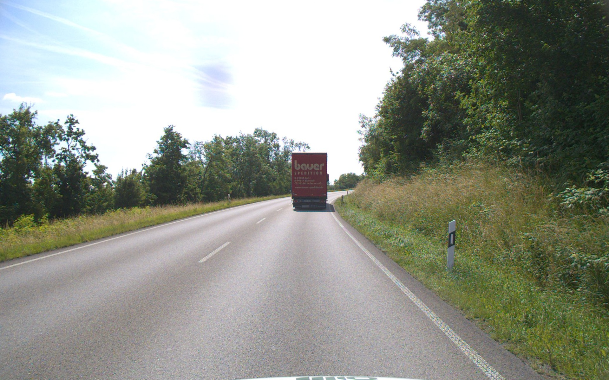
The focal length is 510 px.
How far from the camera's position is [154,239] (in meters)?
15.5

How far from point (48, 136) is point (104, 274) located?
109 feet

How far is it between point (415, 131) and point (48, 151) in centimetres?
2566

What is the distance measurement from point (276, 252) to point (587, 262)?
7.06 metres

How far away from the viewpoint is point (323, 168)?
1414 inches

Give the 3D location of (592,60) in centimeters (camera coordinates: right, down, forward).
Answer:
(702, -299, 1272)

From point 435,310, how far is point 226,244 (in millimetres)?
8403

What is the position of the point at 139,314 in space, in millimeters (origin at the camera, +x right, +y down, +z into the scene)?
(-2074, 1489, 6242)

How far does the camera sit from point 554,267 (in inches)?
321

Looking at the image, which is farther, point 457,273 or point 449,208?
point 449,208

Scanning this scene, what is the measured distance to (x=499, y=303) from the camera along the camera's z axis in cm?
670

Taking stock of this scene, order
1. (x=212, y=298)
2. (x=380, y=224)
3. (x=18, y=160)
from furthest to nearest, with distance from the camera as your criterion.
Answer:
(x=18, y=160)
(x=380, y=224)
(x=212, y=298)

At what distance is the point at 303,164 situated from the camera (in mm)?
35918

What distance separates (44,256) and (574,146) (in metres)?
13.2

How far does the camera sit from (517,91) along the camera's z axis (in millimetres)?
18615

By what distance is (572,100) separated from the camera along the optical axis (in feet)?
43.4

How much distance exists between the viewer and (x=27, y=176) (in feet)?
126

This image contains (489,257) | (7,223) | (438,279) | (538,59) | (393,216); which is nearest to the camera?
(438,279)

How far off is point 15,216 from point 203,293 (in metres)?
33.6

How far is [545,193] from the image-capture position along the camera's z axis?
32.4ft

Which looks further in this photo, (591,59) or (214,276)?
(591,59)

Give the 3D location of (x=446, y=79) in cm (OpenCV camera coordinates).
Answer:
(719, -537, 2689)

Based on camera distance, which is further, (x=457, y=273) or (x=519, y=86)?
(x=519, y=86)
